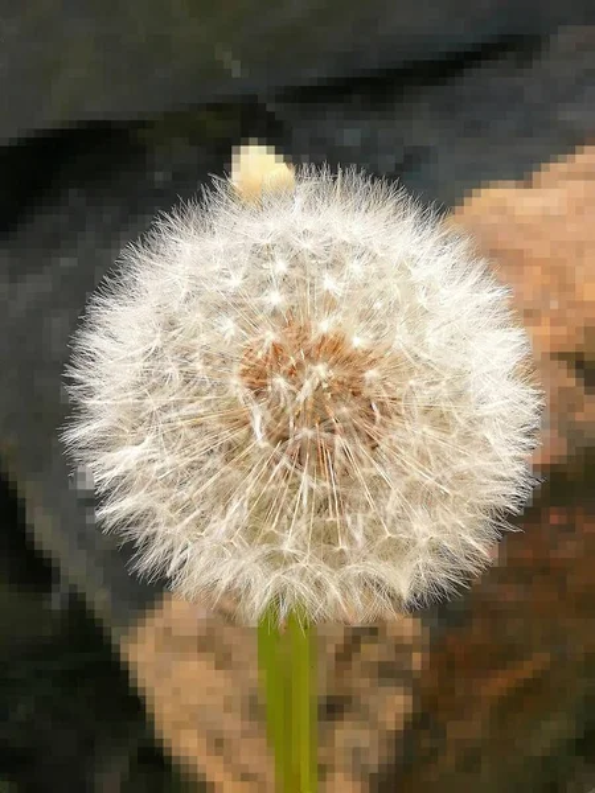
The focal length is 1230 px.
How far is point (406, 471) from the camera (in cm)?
10.9
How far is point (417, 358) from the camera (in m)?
0.112
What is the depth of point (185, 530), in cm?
11.1
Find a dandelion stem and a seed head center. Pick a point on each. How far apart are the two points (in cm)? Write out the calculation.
Dandelion stem: at (290, 698), depth ≈ 12.7 cm
Seed head center: at (311, 387), depth ≈ 10.7 cm
Gap across the image ≈ 3.2 cm
Depth gap = 12.7 − 10.7 = 2.0 cm
Distance = √(gap across the image² + depth gap²) = √(3.2² + 2.0²) = 3.8 cm
